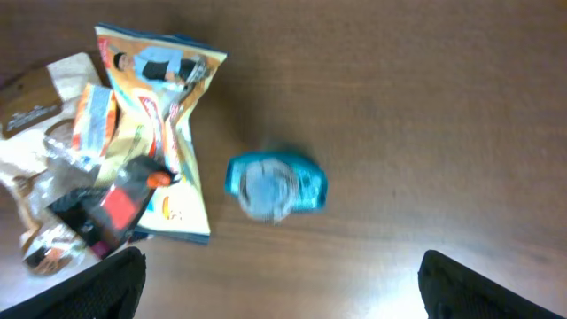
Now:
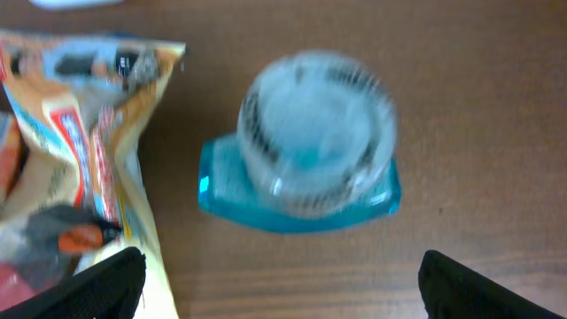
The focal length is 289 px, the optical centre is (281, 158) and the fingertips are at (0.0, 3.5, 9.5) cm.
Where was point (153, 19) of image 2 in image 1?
[204, 8]
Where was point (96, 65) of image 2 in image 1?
[168, 74]
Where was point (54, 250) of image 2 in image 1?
[144, 184]
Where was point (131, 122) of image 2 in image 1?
[187, 108]
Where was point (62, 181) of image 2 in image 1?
[142, 136]
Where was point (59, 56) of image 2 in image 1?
[145, 63]
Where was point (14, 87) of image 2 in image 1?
[115, 74]
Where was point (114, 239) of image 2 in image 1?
[176, 182]
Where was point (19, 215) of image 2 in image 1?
[117, 154]
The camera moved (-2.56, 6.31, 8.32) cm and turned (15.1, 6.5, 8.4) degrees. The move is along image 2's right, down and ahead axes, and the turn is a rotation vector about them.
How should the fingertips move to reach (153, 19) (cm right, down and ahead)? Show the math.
Same point in image 1: (204, 8)
Lens distortion: small
Without the rotation = (204, 8) rotated by (-15.1, -6.5, -8.4) degrees = (161, 105)
Parallax in y = 105 - 19 = 86 px
Pixels from centre = 105 - 158 = -53 px
Depth = (focal length * move down - pixels from centre * move ahead) / parallax = (289 * 6.31 - (-53) * 8.32) / 86 = (1823.59 - (-440.96)) / 86 = 2264.55 / 86 = 26.3 cm
Right of the camera ≈ -11.7 cm
Down from the camera ≈ -12.9 cm
From the fingertips = (right, down, depth) - fingertips = (-11.7, -12.9, 26.3) - (0.0, 3.5, 9.5) = (-11.7, -16.4, 16.8) cm
Between the fingers? no
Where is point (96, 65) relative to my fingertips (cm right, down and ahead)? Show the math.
Same point in image 1: (168, 74)
Lens distortion: small
Without the rotation = (168, 74) rotated by (-15.1, -6.5, -8.4) degrees = (127, 170)
Parallax in y = 170 - 65 = 105 px
Pixels from centre = 170 - 158 = 12 px
Depth = (focal length * move down - pixels from centre * move ahead) / parallax = (289 * 6.31 - 12 * 8.32) / 105 = (1823.59 - 99.84) / 105 = 1723.75 / 105 = 16.4 cm
Right of the camera ≈ -10.6 cm
Down from the camera ≈ -5.4 cm
From the fingertips = (right, down, depth) - fingertips = (-10.6, -5.4, 16.4) - (0.0, 3.5, 9.5) = (-10.6, -8.9, 6.9) cm
Between the fingers? no
